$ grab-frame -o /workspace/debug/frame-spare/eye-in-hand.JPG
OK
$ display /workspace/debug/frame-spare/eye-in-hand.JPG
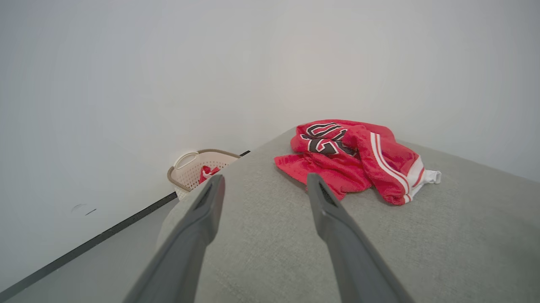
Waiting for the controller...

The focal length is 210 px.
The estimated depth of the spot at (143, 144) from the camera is 647 mm.
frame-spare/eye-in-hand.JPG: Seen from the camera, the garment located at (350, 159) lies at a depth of 327 mm.
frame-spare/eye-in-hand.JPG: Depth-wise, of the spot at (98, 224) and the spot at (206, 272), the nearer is the spot at (206, 272).
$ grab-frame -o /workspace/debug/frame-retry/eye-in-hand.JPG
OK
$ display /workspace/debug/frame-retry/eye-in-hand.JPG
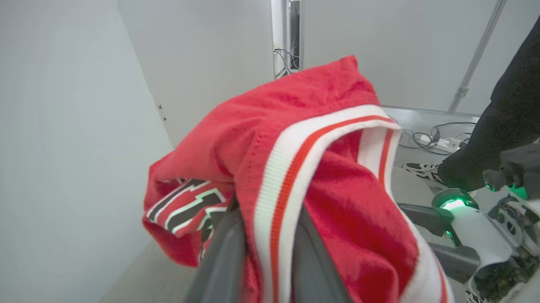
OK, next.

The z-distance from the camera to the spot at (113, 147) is 368 mm.
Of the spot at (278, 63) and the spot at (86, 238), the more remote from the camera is the spot at (278, 63).
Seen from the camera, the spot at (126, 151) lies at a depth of 390 mm.
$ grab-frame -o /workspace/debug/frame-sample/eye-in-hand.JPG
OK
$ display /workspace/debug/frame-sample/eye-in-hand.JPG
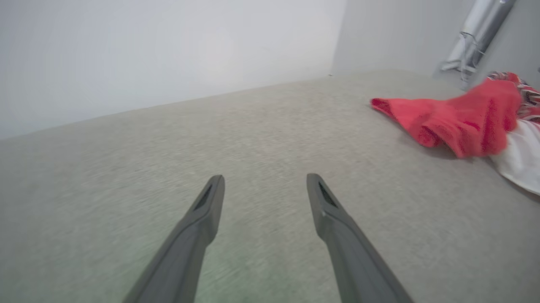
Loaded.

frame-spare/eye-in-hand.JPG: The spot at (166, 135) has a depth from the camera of 700 mm.
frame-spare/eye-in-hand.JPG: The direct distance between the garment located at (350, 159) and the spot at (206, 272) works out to 254 mm.
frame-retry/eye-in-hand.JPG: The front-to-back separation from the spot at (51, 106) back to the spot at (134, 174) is 139 mm.
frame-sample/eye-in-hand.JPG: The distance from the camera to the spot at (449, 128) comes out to 222 mm.
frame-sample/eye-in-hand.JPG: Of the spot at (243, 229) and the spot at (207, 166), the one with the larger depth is the spot at (207, 166).
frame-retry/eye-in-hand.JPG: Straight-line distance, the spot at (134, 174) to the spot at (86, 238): 132 mm.
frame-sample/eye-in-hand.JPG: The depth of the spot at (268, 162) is 225 mm.
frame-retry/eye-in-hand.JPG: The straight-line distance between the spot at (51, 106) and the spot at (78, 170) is 107 mm.
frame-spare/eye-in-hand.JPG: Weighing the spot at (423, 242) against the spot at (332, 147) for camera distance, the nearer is the spot at (423, 242).
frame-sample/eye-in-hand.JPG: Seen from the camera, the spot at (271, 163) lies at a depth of 224 mm.
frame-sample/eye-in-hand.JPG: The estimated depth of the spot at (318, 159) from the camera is 235 mm.
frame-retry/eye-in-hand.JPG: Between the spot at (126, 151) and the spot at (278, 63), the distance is 772 mm.
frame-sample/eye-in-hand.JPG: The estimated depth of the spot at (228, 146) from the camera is 242 mm.
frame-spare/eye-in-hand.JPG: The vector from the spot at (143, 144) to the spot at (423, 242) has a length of 722 mm.
